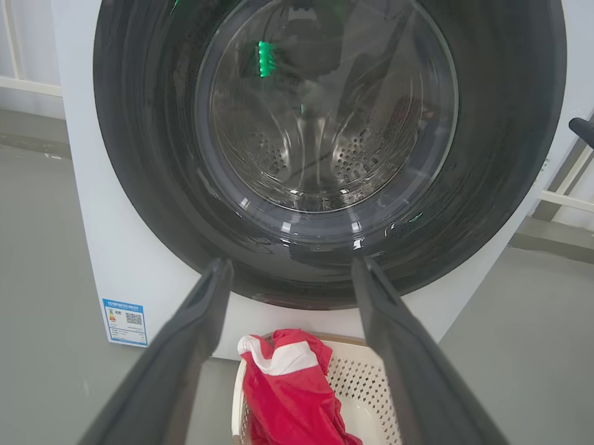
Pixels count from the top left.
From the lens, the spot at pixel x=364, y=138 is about 0.40 metres away.
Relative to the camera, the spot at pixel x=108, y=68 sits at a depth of 0.31 metres.
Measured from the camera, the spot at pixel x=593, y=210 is 1.48 metres away.
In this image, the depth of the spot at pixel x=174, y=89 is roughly 0.34 metres.
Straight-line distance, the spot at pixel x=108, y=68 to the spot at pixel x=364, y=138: 0.30 metres.
